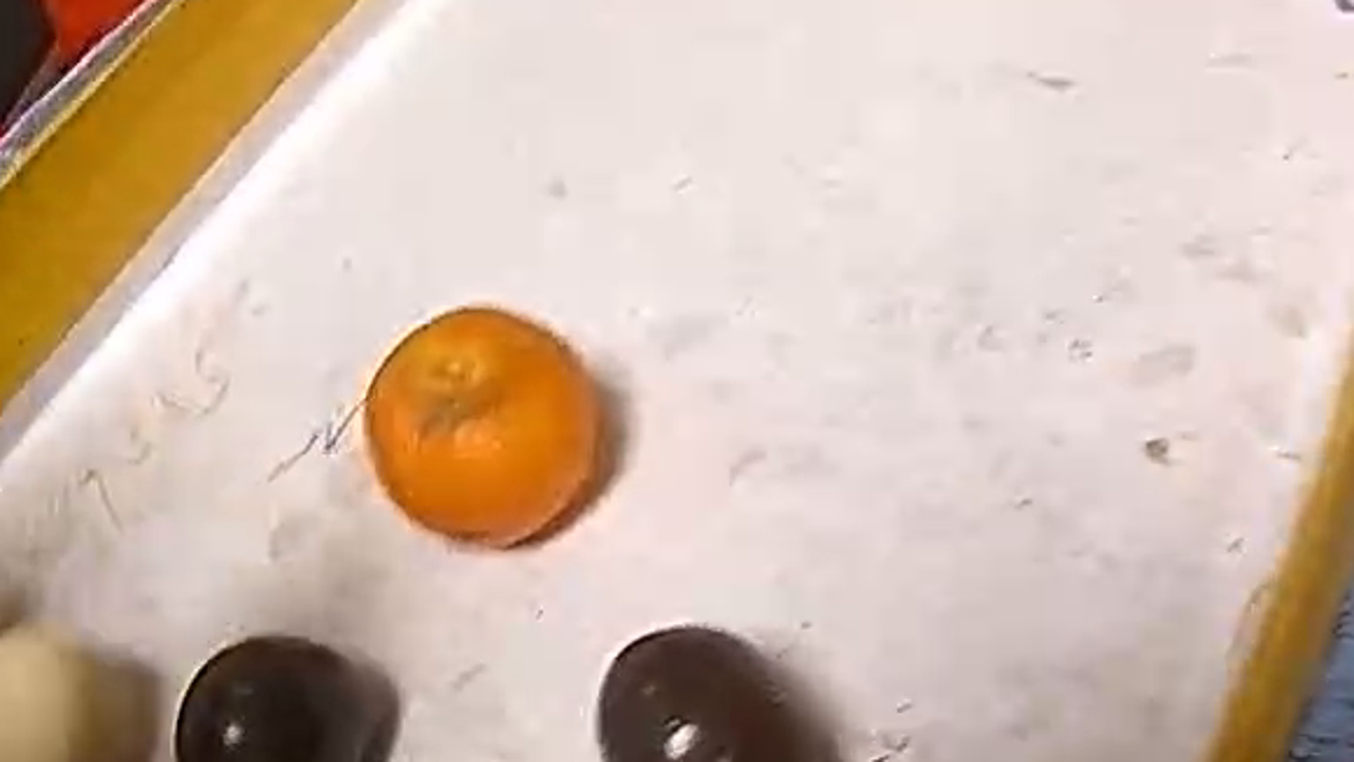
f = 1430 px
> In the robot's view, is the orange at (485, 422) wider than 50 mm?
no
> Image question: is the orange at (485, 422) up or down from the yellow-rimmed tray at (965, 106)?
down
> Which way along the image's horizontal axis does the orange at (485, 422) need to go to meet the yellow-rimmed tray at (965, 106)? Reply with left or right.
right
